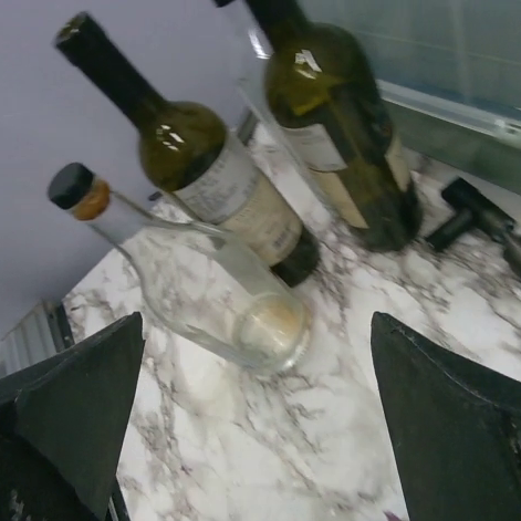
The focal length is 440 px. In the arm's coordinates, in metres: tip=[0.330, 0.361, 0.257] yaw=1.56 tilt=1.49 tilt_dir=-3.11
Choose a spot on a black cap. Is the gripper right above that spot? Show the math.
Black cap: at (73, 181)
Where the gripper would land: (414, 455)
Gap right in the picture ≈ -0.109 m
Gap up in the picture ≈ 0.109 m
Picture right, in the arm's axes = (cos(yaw), sin(yaw)) = (cos(1.56), sin(1.56)) = (0.011, 1.000)
Picture up, in the arm's axes = (-sin(yaw), cos(yaw)) = (-1.000, 0.011)
Move = gap right × picture right + gap up × picture up = -0.109 × (0.011, 1.000) + 0.109 × (-1.000, 0.011) = (-0.110, -0.108) m
New position = tip + move = (0.330, 0.361) + (-0.110, -0.108) = (0.220, 0.253) m
Distance to move = √((-0.110)² + (-0.108)²) = 0.154 m
Lined up (within 0.02 m)? 0.154 ≥ 0.02, so no
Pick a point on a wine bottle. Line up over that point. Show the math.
Wine bottle: at (194, 159)
Where the gripper would land: (414, 455)
Gap right in the picture ≈ -0.079 m
Gap up in the picture ≈ 0.172 m
Picture right, in the arm's axes = (cos(yaw), sin(yaw)) = (cos(1.56), sin(1.56)) = (0.011, 1.000)
Picture up, in the arm's axes = (-sin(yaw), cos(yaw)) = (-1.000, 0.011)
Move = gap right × picture right + gap up × picture up = -0.079 × (0.011, 1.000) + 0.172 × (-1.000, 0.011) = (-0.173, -0.077) m
New position = tip + move = (0.330, 0.361) + (-0.173, -0.077) = (0.157, 0.284) m
Distance to move = √((-0.173)² + (-0.077)²) = 0.189 m
Lined up to begin with (within 0.02 m)? 0.189 ≥ 0.02, so no
